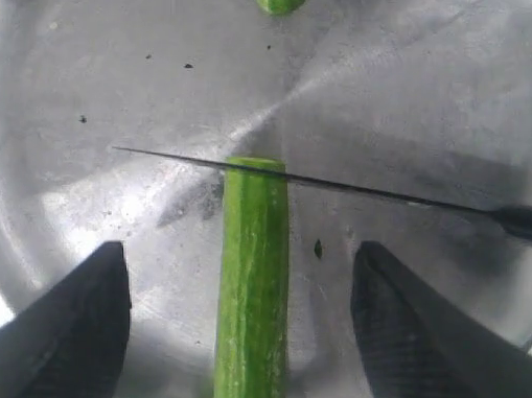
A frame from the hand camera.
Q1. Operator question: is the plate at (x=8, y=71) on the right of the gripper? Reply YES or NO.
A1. NO

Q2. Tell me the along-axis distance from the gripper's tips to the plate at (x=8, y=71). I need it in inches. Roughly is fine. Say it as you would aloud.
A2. four inches

